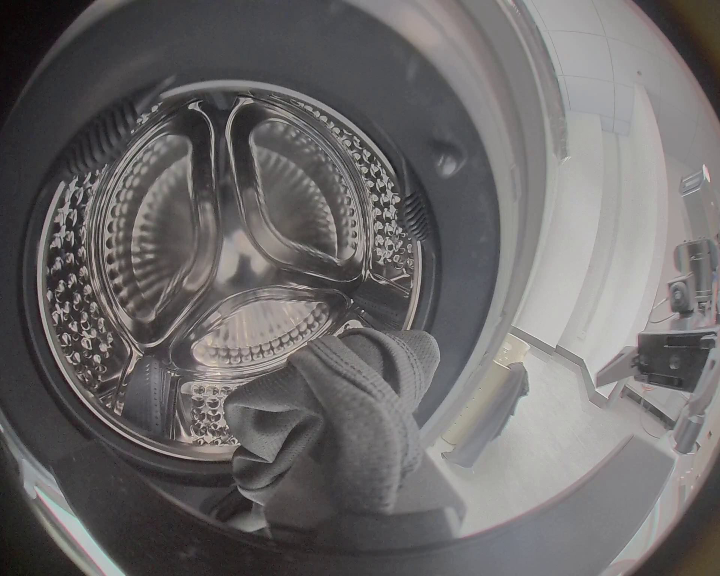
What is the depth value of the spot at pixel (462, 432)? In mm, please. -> approximately 458 mm
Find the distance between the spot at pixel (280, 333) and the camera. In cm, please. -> approximately 37.2 cm
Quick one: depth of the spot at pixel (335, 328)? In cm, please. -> approximately 43.2 cm
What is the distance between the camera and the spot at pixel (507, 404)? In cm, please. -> approximately 40.1 cm
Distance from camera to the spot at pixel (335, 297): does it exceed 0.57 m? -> no
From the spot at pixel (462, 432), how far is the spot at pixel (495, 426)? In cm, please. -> approximately 10.4 cm
